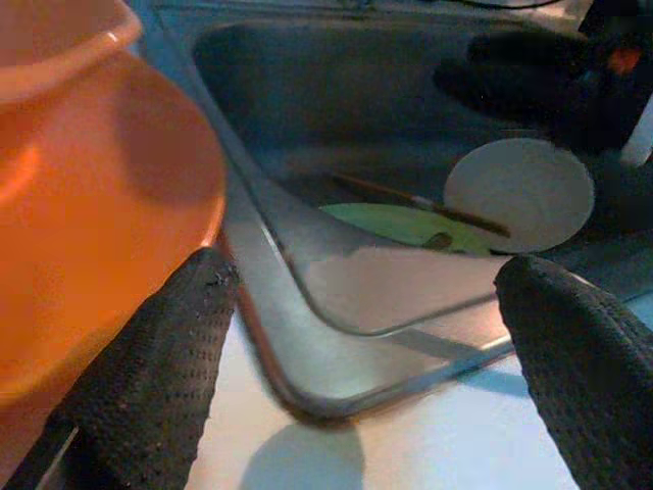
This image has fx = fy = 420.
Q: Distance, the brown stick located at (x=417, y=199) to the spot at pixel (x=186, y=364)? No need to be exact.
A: 45 centimetres
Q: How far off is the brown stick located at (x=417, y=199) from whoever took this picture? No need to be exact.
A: 49 centimetres
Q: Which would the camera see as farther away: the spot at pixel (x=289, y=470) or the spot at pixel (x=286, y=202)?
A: the spot at pixel (x=286, y=202)
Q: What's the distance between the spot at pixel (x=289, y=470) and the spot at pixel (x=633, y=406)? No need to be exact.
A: 9 centimetres
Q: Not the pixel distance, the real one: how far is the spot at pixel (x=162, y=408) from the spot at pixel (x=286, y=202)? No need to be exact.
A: 14 centimetres
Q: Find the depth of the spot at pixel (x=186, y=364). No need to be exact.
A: 7 centimetres
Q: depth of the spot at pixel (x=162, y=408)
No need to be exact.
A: 6 centimetres
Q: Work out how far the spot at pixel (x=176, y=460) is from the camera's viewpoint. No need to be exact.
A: 7 centimetres
